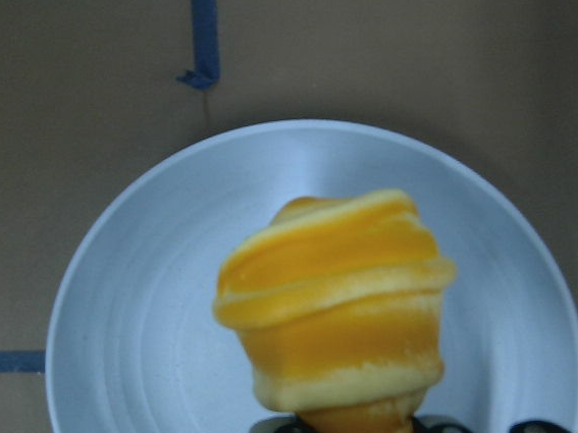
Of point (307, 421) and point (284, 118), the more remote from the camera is point (284, 118).
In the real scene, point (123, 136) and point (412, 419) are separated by 15.1cm, point to point.
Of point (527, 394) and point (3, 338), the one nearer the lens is point (527, 394).
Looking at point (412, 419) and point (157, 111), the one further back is point (157, 111).
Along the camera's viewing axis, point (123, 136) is 19.6cm out.
